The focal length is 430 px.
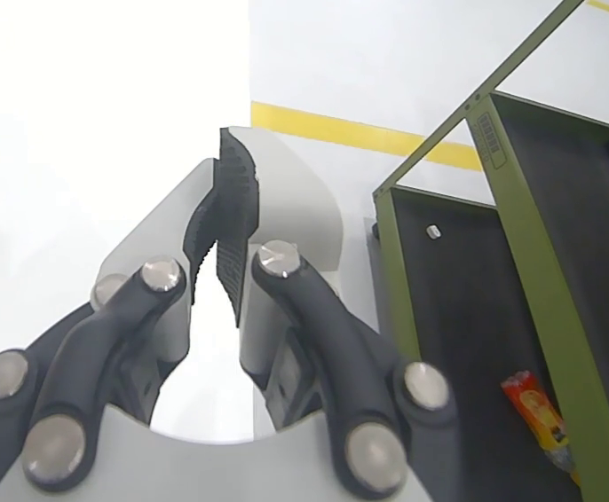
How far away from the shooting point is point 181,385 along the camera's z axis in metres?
0.25

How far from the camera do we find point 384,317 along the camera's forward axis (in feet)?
3.62

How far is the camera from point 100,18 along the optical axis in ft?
1.09

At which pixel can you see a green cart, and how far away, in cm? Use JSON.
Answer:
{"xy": [530, 285], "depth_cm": 66.8}

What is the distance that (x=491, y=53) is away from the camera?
1.85 metres

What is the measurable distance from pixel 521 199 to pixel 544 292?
14.0 centimetres

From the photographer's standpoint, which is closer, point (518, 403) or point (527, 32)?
point (518, 403)

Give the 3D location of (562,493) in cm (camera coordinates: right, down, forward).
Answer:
(46.8, 44.6, 93.3)

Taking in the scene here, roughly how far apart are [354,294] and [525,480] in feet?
1.50

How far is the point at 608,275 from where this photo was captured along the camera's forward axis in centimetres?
75.7

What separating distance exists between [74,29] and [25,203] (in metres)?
0.18

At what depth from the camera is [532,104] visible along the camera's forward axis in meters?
0.81

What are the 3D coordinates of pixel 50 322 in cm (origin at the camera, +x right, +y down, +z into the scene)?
(-14.6, 4.4, 23.2)

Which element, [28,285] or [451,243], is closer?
[28,285]

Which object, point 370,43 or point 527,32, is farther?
point 527,32

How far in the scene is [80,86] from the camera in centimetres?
29.7

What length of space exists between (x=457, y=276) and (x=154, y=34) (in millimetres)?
887

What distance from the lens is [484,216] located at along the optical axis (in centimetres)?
117.6
